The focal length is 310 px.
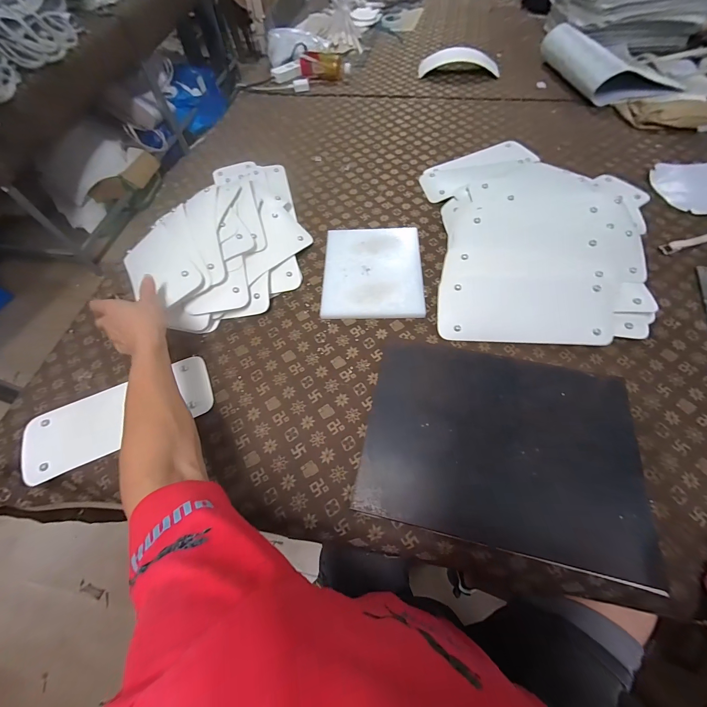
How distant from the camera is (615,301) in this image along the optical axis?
54.7 cm

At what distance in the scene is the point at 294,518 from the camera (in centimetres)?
44.1

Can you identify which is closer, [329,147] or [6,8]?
[329,147]

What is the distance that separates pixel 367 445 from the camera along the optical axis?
1.591ft

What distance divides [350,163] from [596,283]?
661mm

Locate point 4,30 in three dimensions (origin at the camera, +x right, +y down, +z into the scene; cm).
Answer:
(-134.6, -124.5, 119.5)

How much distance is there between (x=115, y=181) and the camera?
1.76 metres

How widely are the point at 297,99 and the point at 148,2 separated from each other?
1.73 metres

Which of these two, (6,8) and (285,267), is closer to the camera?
(285,267)

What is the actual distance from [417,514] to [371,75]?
1.38 metres

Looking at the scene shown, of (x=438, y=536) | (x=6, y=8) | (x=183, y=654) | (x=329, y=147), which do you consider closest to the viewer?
(x=183, y=654)

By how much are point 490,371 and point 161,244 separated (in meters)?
0.69

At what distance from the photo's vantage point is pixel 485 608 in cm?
77.8

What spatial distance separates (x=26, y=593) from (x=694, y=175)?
2.19 meters

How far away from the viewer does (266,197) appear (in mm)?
711

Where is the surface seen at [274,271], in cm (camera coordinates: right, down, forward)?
(-16.4, -16.9, 63.9)

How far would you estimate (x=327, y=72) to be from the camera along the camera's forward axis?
41.58 inches

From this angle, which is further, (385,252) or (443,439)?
(385,252)

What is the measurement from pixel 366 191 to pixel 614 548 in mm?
827

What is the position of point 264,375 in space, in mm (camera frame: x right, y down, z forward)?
(-160, 40, 556)

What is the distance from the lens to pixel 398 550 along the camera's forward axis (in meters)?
0.43

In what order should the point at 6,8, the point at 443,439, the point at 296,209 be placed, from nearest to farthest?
the point at 443,439
the point at 296,209
the point at 6,8

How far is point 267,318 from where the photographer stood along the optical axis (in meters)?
0.62
